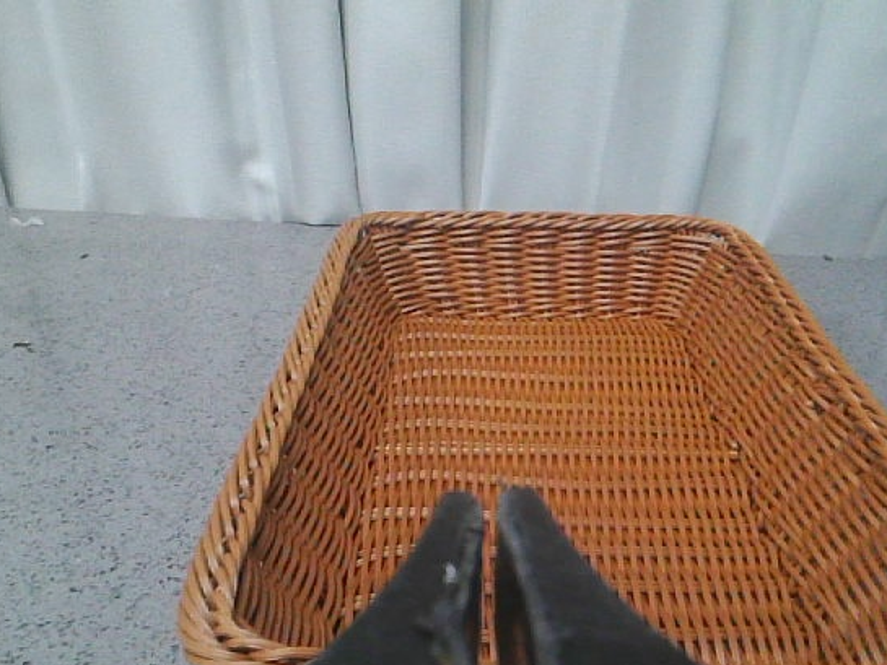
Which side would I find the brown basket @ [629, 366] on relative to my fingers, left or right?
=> Right for the brown basket @ [629, 366].
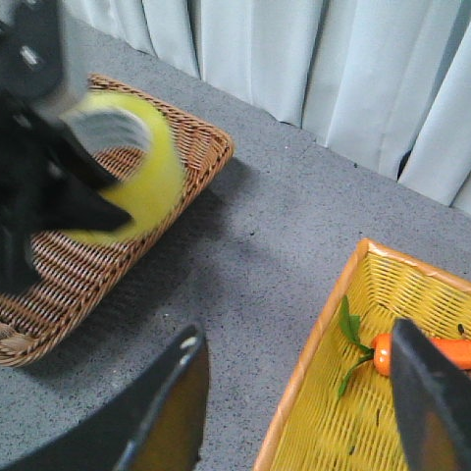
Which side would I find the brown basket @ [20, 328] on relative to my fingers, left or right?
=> Left for the brown basket @ [20, 328].
